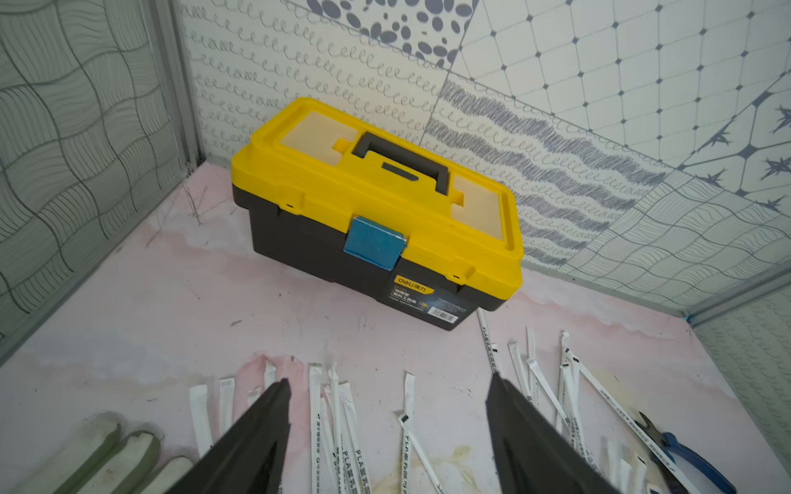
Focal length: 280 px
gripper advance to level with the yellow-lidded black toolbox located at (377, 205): 23.7 cm
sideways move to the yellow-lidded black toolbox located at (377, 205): left by 1.5 cm
